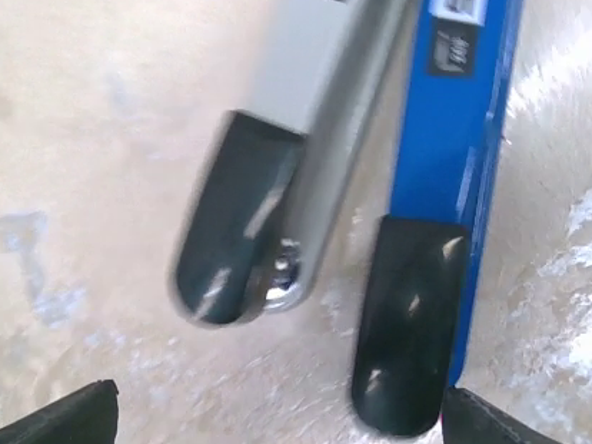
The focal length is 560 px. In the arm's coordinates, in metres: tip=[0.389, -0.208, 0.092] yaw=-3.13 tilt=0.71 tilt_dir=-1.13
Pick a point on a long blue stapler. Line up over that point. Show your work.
Long blue stapler: pixel (419, 300)
Going straight down, the gripper lands at: (352, 328)
Gap right in the picture ≈ 0.033 m
Gap up in the picture ≈ 0.025 m
Picture right, in the arm's axes = (cos(yaw), sin(yaw)) = (cos(-3.13), sin(-3.13)) = (-1.000, -0.012)
Picture up, in the arm's axes = (-sin(yaw), cos(yaw)) = (0.012, -1.000)
Move = gap right × picture right + gap up × picture up = 0.033 × (-1.000, -0.012) + 0.025 × (0.012, -1.000) = (-0.033, -0.025) m
Target = tip + move = (0.389, -0.208) + (-0.033, -0.025) = (0.356, -0.233) m
Length of the move = √((-0.033)² + (-0.025)²) = 0.041 m
Lined up before the move (within 0.02 m)? 0.041 ≥ 0.02, so no
